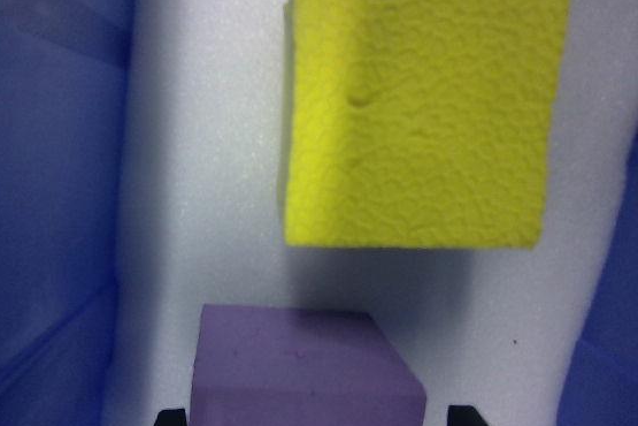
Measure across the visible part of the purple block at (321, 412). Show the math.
True size: about 5.8 cm
Opposite edges: (189, 408), (423, 416)
Size in the image = sqrt((423 - 189)^2 + (416 - 408)^2) = 234 px
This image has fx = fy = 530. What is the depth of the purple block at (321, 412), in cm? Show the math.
Depth = focal length * true size / size in the image = 530 * 5.8 / 234 = 13.1 cm
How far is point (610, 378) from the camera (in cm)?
17.5
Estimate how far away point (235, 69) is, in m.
0.175
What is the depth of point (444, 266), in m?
0.188
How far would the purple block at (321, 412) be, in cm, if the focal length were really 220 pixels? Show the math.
Depth = focal length * true size / size in the image = 220 * 5.8 / 234 = 5.5 cm
